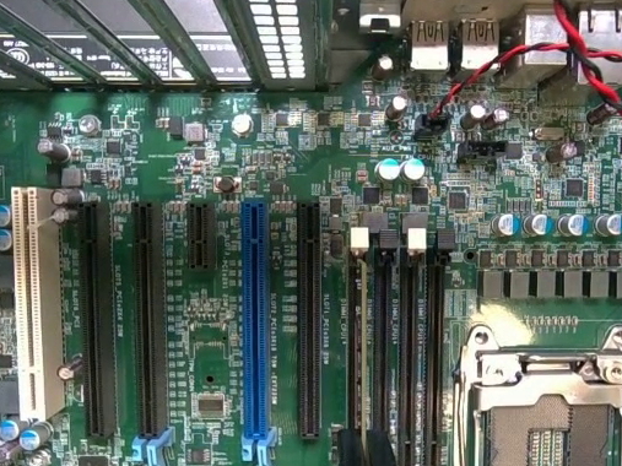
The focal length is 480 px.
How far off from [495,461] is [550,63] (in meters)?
0.151

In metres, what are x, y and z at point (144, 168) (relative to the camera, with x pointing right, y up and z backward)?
(-0.065, 0.025, -0.192)

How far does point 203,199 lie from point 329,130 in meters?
0.056

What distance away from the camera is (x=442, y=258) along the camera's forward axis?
177 millimetres

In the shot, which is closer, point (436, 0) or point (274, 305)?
point (436, 0)

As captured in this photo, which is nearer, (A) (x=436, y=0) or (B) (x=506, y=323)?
(A) (x=436, y=0)

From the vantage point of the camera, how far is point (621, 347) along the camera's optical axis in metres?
0.186

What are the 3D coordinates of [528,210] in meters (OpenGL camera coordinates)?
(0.086, 0.009, -0.188)

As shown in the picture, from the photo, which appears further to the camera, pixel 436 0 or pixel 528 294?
pixel 528 294

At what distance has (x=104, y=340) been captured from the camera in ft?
0.619

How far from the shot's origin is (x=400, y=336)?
18.8 centimetres

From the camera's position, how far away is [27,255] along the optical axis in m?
0.179

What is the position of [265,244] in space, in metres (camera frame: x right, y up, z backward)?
(-0.017, -0.005, -0.186)

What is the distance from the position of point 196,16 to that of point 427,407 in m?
0.179

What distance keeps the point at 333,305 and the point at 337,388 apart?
3.3 cm

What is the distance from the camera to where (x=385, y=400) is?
0.617 feet

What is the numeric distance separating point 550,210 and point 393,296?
2.80 inches

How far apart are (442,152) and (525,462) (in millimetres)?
129

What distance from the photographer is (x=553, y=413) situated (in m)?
0.185

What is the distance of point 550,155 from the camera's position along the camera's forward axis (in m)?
0.187

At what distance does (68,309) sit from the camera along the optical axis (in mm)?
191
